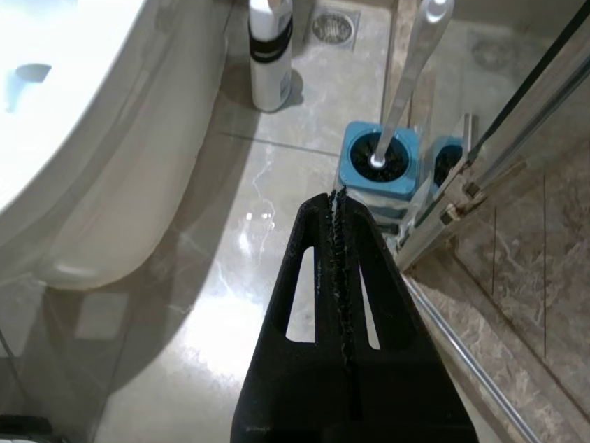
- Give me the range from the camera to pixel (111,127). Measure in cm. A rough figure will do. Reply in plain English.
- Roughly 40 centimetres from the viewpoint.
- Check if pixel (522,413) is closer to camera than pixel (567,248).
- yes
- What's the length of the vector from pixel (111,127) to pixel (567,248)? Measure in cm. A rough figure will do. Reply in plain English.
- Roughly 68 centimetres.
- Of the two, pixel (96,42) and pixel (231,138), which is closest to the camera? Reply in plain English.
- It looks like pixel (96,42) is nearer.
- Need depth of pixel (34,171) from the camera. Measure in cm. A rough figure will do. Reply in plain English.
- It's 31 centimetres away.
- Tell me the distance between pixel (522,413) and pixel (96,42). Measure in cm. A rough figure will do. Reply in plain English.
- Somewhere around 65 centimetres.
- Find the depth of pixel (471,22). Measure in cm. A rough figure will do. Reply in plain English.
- It's 84 centimetres away.
